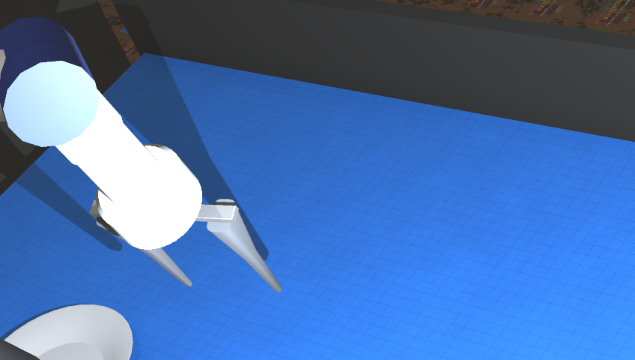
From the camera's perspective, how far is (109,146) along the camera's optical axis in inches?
44.28

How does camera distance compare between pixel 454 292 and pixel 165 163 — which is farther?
pixel 454 292

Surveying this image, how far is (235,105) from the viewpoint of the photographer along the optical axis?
2.033 m

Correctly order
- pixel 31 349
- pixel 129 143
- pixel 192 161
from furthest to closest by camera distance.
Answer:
pixel 192 161 > pixel 31 349 > pixel 129 143

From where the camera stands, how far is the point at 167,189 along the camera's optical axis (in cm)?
118.2

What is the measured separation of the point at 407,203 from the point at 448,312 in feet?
0.593

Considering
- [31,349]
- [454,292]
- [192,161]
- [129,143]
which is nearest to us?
[129,143]

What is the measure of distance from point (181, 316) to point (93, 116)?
718 mm

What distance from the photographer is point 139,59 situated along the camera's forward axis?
219.2cm

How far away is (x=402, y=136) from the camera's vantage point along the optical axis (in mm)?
1869

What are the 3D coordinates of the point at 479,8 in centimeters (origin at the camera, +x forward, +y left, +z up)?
(350.3, -33.3, 35.2)

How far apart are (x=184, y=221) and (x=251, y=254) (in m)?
0.076

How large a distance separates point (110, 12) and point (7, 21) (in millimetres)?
1935

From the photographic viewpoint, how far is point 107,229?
49.22 inches

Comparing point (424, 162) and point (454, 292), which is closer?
point (454, 292)

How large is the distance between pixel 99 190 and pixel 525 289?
0.552 meters

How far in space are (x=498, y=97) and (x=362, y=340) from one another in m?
0.329

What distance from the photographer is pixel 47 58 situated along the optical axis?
1.049 meters

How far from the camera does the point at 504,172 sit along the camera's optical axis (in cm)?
176.1

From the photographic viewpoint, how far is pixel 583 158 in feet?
5.686

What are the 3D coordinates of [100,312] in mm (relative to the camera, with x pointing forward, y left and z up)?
(1793, 228, -139)

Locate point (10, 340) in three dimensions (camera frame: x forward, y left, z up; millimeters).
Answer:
(1810, 326, -170)
